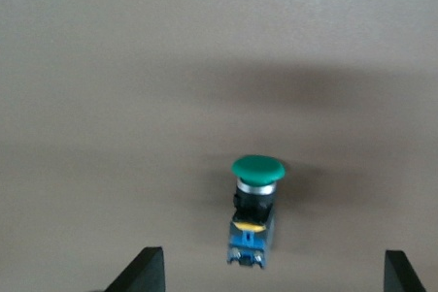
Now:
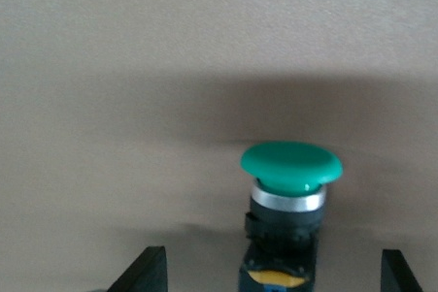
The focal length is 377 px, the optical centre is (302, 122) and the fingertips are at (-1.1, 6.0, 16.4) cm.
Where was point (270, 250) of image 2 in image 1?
[246, 212]
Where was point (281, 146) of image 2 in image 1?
[253, 159]
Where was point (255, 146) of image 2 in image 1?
[240, 159]
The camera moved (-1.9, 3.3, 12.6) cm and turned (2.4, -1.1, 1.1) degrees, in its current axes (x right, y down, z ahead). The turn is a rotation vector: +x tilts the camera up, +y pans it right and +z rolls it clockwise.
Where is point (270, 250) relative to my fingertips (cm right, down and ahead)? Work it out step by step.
In image 1: (246, 212)
Lens distortion: small, but the parallax is too slight for a reliable depth
Depth by eye: about 13.6 cm
Right of the camera = (x - centre x) * depth / focal length = (270 - 302) * 13.6 / 377 = -1.2 cm
Down from the camera = (y - centre y) * depth / focal length = (250 - 122) * 13.6 / 377 = 4.6 cm
Offset = (right, down, depth) - fingertips = (-1.2, 4.6, 13.6) - (-1.1, 6.0, 16.4) = (-0.1, -1.4, -2.8) cm
Would closing now pinch that exact spot? maybe
